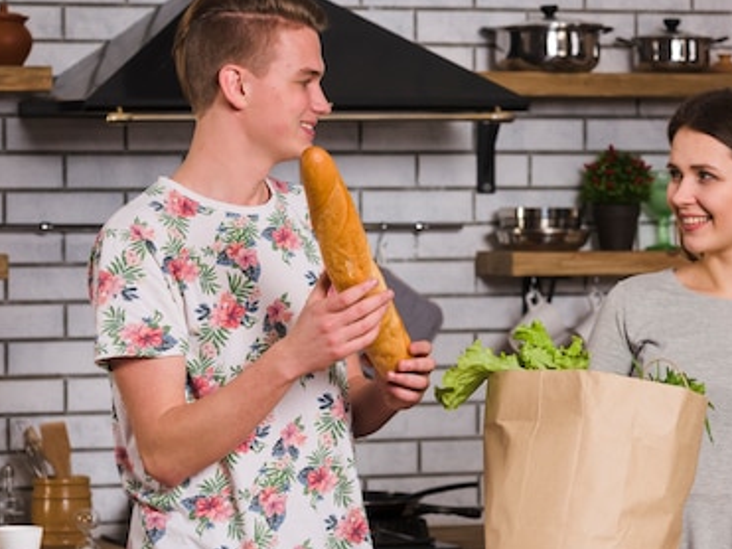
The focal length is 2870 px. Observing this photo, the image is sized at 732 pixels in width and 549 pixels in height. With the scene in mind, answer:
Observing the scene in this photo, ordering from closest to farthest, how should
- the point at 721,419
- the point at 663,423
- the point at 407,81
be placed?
the point at 663,423 → the point at 721,419 → the point at 407,81

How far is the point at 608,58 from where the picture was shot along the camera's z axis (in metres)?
7.73

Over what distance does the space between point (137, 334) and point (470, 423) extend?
356 centimetres

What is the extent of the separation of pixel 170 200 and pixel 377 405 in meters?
0.46

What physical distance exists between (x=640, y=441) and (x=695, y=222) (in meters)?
1.17

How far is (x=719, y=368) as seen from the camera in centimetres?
493

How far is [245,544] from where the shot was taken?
14.1 feet

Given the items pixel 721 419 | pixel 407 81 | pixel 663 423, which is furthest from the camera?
pixel 407 81

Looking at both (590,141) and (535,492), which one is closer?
(535,492)

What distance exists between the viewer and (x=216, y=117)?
14.4ft

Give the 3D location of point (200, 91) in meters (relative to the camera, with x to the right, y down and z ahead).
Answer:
(-0.26, -0.28, 4.43)

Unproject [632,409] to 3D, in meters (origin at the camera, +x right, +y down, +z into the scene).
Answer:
(0.36, 0.18, 3.91)

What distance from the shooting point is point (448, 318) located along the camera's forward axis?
7.57m

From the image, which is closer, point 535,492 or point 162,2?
point 535,492

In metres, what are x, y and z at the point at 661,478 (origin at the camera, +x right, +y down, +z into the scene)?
(0.41, 0.28, 3.94)

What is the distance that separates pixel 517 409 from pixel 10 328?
3.40 metres

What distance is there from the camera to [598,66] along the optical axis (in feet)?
25.4

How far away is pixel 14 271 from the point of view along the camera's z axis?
719 cm

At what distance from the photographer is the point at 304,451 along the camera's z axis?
14.3 ft

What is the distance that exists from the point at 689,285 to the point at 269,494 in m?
1.10

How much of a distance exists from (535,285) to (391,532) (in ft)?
3.51

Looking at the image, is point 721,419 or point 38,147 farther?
point 38,147

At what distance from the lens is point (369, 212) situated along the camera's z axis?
752cm
